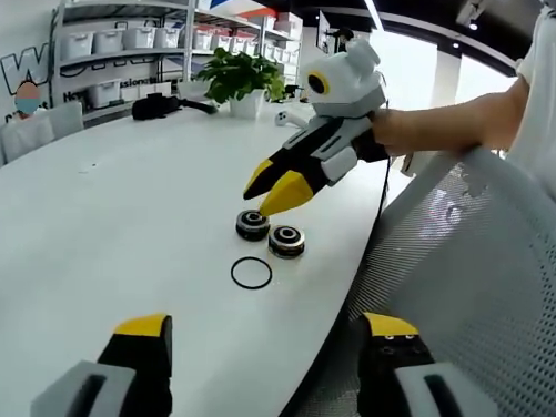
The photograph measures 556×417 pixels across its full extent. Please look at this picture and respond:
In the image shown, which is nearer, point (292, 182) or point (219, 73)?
point (292, 182)

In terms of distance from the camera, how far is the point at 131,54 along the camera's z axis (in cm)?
155.5

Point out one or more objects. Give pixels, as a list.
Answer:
- mesh chair [477, 275]
- ring [252, 272]

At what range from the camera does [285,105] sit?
1360mm

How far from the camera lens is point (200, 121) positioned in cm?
82.6

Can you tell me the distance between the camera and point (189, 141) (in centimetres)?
60.6

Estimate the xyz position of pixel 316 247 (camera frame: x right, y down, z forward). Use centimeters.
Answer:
(4.8, 4.9, 28.5)

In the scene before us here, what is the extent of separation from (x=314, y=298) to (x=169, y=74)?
3.253 meters

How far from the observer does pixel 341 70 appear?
0.182m

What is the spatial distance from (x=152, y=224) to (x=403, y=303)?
1.087 feet

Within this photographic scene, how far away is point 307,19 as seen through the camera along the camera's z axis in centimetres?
438.6

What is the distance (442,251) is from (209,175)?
1.298ft

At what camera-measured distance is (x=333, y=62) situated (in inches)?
7.16

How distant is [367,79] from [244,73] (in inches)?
29.53

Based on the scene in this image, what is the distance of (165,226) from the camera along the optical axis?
28.7 cm

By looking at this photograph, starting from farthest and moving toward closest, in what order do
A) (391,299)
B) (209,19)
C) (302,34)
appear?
(302,34) > (209,19) > (391,299)

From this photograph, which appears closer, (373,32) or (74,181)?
(74,181)

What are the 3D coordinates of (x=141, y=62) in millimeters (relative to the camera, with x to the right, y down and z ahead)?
(-1656, -1796, 2091)
